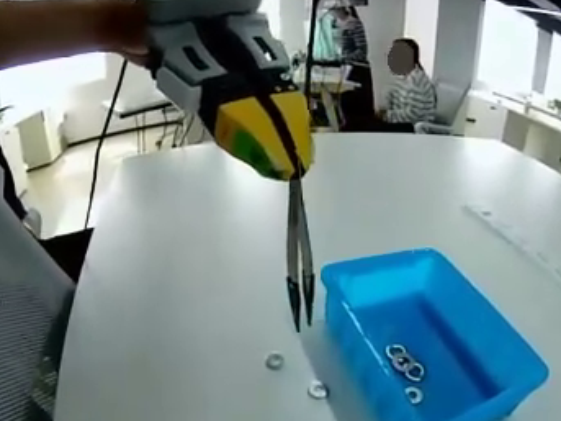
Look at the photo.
Which is nearest the camera out of the point at <429, 97> and the point at <36, 110>?
Between the point at <36, 110> and the point at <429, 97>, the nearer to the camera turns out to be the point at <429, 97>.
How distant is the point at <36, 110> from the point at <494, 77>? A rough figure will do.
The actual distance between the point at <494, 77> and the point at <36, 110> is close to 5.8 m.
How much further from the lens than the point at <534, 230> is the point at <25, 200>? A rough figure will do.
From the viewpoint, the point at <25, 200> is farther than the point at <534, 230> by approximately 2.1 m.
Depth-wise, the point at <166, 67> or the point at <494, 77>: which comes first?
Of the point at <166, 67> and the point at <494, 77>, the camera is closer to the point at <166, 67>.
